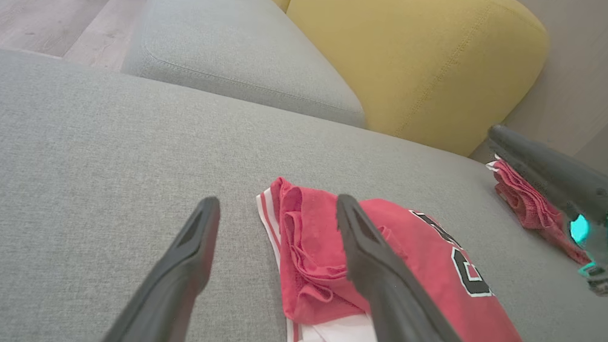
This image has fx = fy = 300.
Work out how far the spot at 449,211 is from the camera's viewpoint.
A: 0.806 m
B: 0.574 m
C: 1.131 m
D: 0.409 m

D

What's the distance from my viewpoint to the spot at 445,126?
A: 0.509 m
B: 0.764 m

B

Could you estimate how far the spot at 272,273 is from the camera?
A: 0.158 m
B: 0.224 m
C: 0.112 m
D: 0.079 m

B

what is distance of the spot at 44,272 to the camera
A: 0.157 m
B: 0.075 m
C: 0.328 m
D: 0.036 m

A

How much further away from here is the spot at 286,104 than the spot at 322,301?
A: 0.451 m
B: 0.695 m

A

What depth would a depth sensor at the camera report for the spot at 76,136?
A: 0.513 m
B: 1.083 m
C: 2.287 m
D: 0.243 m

D

